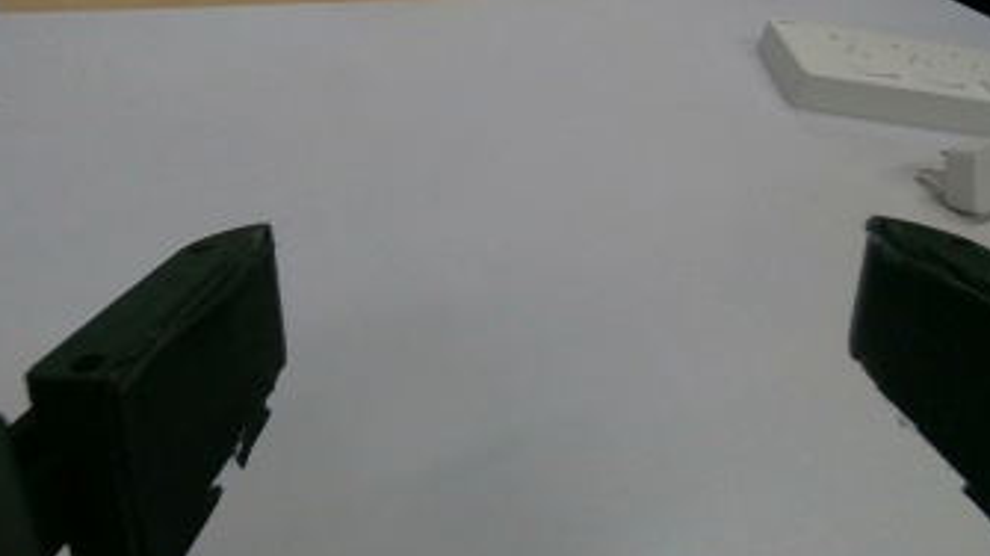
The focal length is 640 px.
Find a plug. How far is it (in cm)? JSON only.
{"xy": [979, 167], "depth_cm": 32.0}
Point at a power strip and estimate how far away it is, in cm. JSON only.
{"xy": [852, 72], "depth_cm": 39.8}
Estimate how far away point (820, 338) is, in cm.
24.8
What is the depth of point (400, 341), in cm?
22.1
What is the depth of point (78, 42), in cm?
35.0
